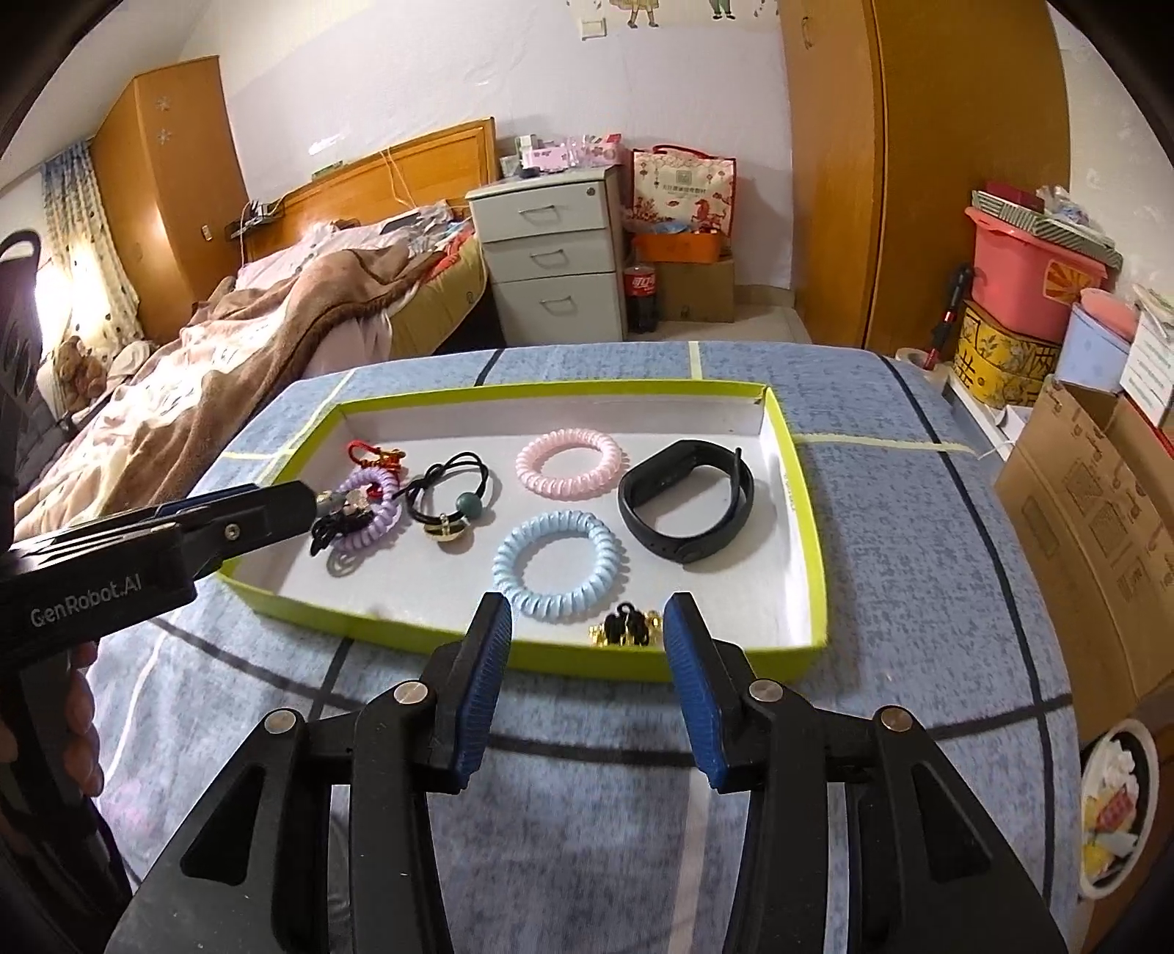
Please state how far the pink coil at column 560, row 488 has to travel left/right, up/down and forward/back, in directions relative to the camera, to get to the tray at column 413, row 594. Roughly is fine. 7 centimeters left; 5 centimeters down; 3 centimeters back
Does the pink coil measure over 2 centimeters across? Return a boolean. True
